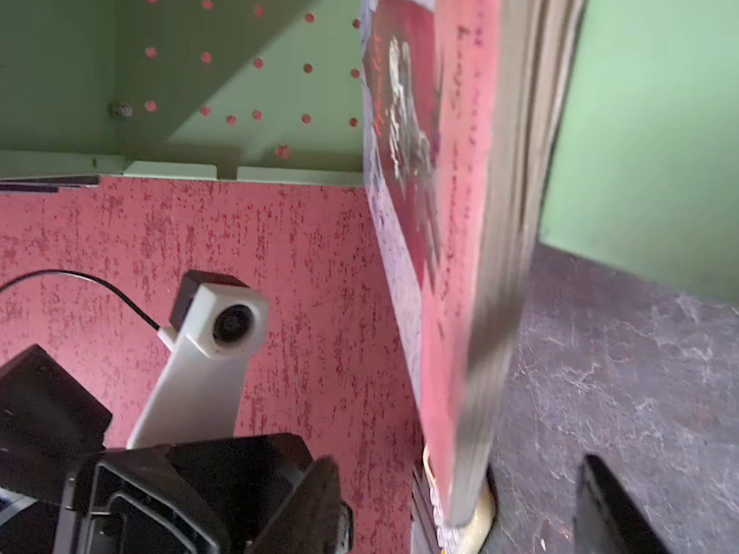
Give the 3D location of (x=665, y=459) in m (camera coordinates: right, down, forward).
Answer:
(0.139, 0.079, 0.223)

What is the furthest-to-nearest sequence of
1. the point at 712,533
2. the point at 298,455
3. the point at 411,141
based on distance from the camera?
the point at 298,455 > the point at 712,533 > the point at 411,141

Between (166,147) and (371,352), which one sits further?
(371,352)

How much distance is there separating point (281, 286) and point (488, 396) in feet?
2.00

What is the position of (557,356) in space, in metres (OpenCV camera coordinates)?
(0.127, 0.049, 0.323)

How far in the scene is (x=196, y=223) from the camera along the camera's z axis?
666 mm

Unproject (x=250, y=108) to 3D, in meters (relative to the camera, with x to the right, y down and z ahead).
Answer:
(-0.073, -0.101, 0.317)

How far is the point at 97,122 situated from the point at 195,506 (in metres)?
0.19

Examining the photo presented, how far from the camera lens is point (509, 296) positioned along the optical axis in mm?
86

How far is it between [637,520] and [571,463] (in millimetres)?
259

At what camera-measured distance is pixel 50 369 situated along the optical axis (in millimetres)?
312

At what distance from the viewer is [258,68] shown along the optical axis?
0.31 m

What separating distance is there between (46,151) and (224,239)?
441 millimetres

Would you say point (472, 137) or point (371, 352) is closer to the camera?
point (472, 137)

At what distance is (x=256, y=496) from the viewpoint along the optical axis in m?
0.28

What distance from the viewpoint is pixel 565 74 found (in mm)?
68

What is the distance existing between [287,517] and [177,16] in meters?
0.30

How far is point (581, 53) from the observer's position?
66 mm

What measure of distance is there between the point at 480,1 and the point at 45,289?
70.9cm

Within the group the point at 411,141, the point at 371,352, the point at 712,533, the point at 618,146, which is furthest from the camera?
the point at 371,352

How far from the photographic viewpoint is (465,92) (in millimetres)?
80

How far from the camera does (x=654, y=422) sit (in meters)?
0.23

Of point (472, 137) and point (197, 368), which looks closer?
point (472, 137)
